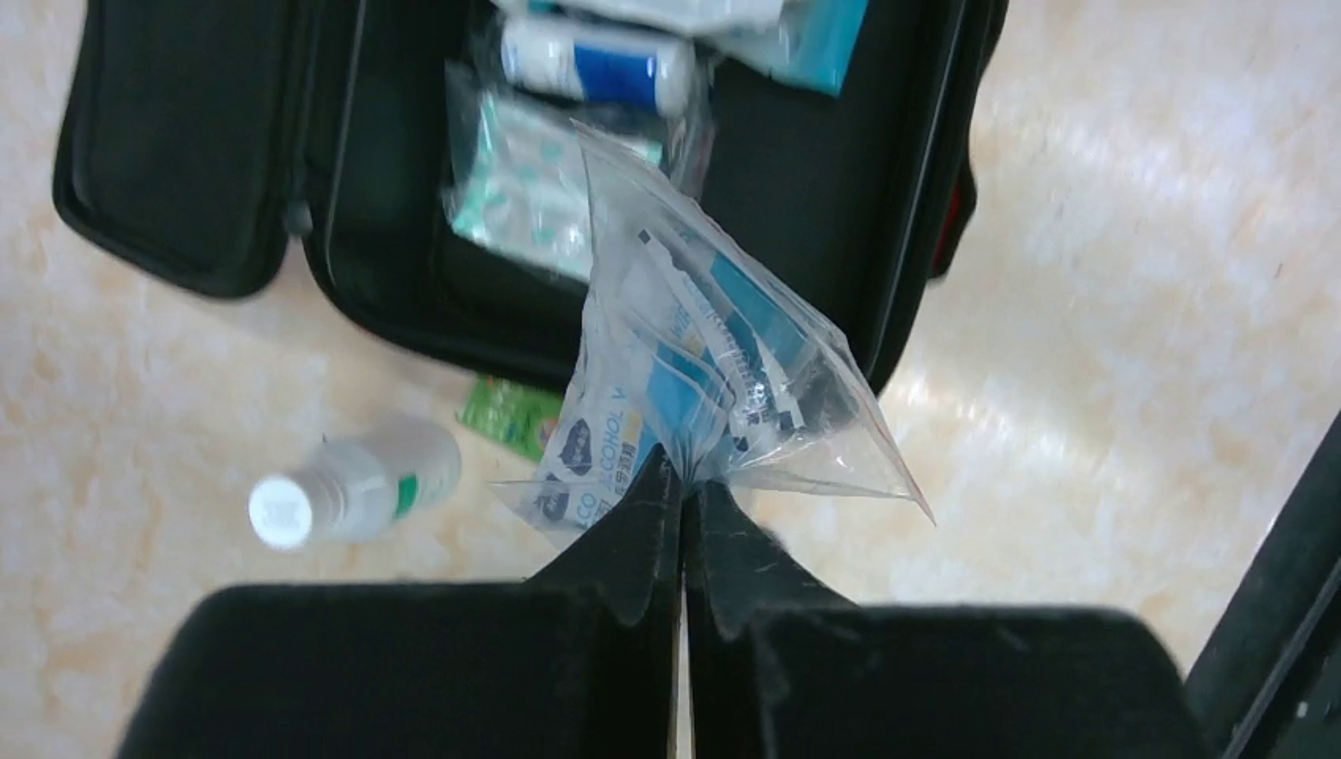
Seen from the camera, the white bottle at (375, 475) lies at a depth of 11 in.
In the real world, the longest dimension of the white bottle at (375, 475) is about 4 in.
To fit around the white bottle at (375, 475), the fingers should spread 2 in.
